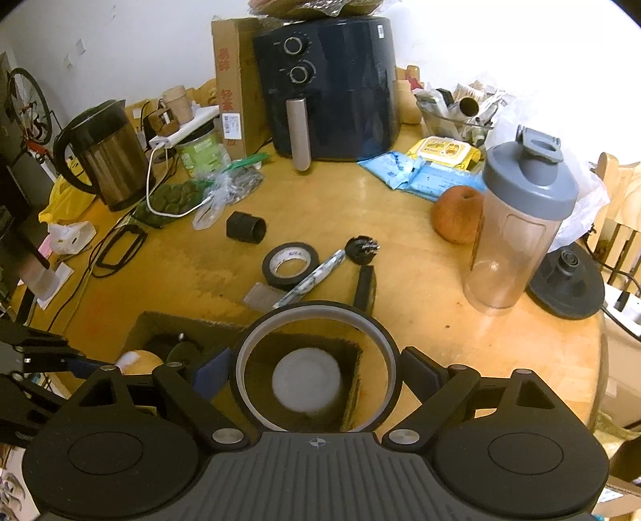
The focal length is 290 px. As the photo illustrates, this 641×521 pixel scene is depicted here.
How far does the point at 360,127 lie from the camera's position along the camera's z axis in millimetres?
499

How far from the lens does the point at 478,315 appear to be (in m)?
0.308

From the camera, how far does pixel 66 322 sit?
401 mm

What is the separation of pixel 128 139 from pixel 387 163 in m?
0.591

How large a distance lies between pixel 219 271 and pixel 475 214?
0.356 meters

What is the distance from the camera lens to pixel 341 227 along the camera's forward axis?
437 millimetres

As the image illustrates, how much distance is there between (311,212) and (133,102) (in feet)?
4.227

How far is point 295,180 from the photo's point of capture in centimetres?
54.6

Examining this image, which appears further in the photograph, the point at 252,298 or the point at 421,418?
the point at 252,298

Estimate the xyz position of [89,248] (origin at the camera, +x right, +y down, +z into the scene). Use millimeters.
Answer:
(-516, -68, 538)

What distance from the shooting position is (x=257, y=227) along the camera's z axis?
17.09 inches

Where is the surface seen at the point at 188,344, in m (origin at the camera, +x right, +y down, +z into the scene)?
(-0.137, 0.070, 0.297)

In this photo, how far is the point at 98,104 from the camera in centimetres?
112.4

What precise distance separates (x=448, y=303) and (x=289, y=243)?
220mm

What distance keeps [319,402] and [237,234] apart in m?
0.289

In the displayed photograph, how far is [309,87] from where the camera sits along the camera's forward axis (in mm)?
443

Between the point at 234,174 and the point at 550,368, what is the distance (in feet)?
1.938

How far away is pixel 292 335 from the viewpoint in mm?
248

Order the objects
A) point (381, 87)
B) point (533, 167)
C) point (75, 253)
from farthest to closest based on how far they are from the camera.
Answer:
point (75, 253) > point (381, 87) > point (533, 167)

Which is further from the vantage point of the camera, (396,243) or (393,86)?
(393,86)

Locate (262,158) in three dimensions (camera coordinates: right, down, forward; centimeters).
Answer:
(-11.2, -24.9, 58.5)

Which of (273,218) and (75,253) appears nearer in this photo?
(273,218)

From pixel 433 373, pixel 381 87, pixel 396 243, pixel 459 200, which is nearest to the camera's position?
pixel 433 373
